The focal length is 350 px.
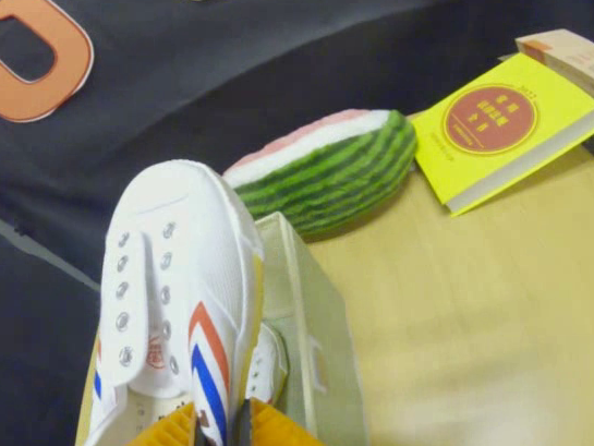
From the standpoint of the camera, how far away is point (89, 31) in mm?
452

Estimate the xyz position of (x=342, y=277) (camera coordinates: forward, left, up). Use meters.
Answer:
(0.434, -0.059, -0.076)

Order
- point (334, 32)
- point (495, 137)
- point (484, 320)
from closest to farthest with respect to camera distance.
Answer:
point (484, 320) < point (495, 137) < point (334, 32)

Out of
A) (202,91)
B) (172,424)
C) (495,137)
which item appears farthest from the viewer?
(202,91)

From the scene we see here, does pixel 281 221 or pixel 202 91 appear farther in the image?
pixel 202 91

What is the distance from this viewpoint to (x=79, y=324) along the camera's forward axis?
82.9 cm

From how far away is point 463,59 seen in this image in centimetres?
55.3

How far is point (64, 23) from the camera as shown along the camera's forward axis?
427 millimetres

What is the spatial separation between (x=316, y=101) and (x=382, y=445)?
0.60 m

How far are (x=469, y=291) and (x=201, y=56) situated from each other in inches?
22.19

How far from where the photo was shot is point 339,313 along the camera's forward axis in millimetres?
354

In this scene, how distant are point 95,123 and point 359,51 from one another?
1.702ft

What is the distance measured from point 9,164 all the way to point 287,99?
2.104 ft

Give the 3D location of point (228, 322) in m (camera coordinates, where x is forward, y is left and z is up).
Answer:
(0.128, 0.026, -0.044)

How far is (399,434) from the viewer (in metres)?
0.27

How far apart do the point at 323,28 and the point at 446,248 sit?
438 mm

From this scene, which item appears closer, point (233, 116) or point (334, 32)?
point (334, 32)

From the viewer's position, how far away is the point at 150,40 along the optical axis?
49.1 cm

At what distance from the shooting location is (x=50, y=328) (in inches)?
29.52

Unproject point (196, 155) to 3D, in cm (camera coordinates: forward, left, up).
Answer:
(66.5, 19.2, 15.7)

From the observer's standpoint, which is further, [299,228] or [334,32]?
[334,32]

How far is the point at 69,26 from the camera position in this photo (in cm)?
43.4

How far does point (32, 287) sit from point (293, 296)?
858 millimetres
